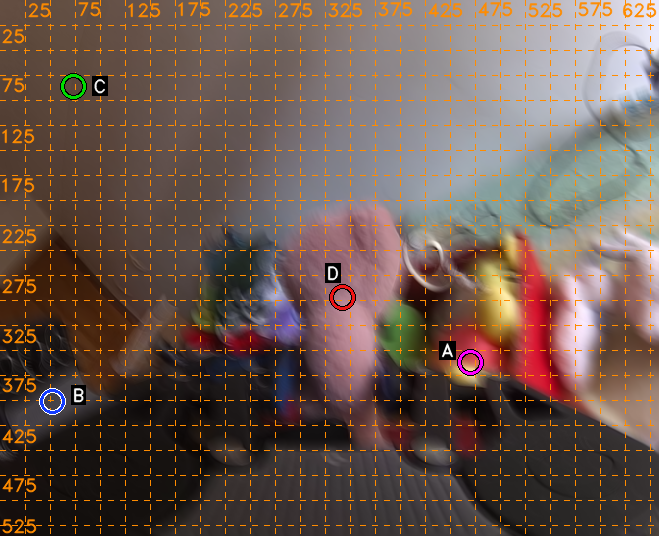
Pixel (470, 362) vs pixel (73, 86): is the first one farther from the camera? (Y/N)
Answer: N
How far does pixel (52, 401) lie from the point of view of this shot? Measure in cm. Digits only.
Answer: 13.0
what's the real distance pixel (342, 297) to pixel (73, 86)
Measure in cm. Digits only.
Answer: 153.3
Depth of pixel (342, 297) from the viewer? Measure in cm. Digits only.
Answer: 13.6
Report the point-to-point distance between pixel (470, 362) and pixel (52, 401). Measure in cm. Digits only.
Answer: 26.6
